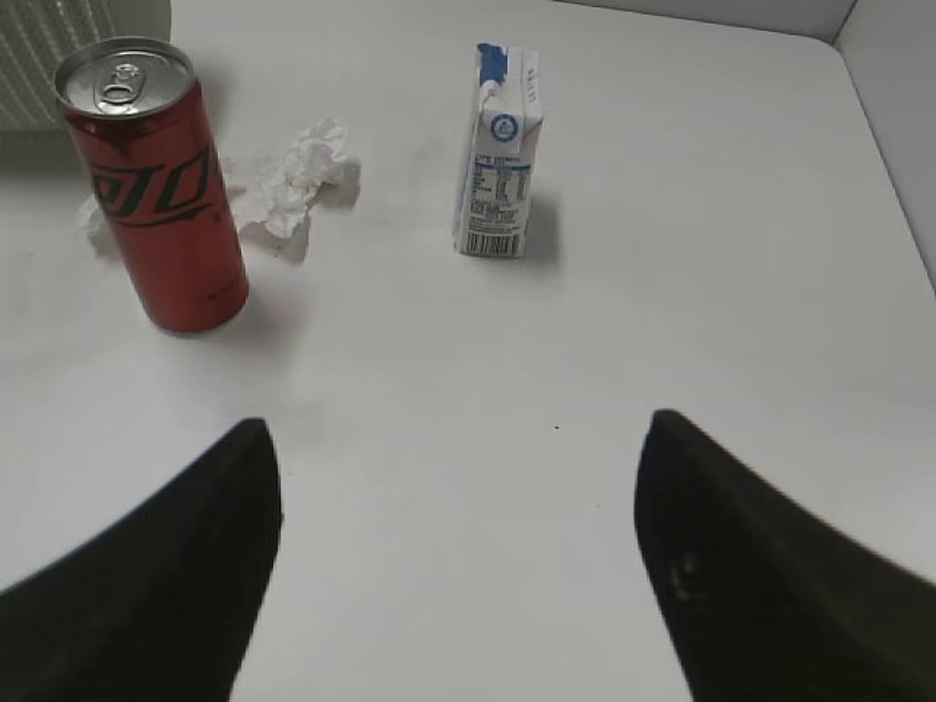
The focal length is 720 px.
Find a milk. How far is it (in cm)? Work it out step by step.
Pixel: (492, 212)
Opposite edges: (487, 255), (514, 48)
Size in the image = sqrt((514 - 487)^2 + (255 - 48)^2) = 209 px
True size: about 11.5 cm
Depth = focal length * true size / size in the image = 720 * 11.5 / 209 = 39.6 cm
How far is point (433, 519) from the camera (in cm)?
32.4
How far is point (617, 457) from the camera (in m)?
0.353
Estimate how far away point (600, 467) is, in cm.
34.8
